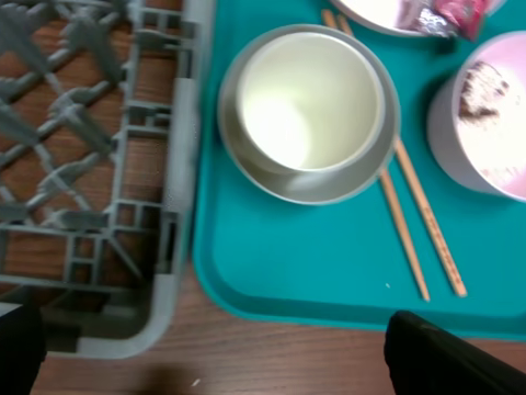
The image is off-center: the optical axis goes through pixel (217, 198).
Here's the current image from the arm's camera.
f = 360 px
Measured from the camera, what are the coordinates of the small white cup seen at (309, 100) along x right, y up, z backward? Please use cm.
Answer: 5.0, 5.3, -19.3
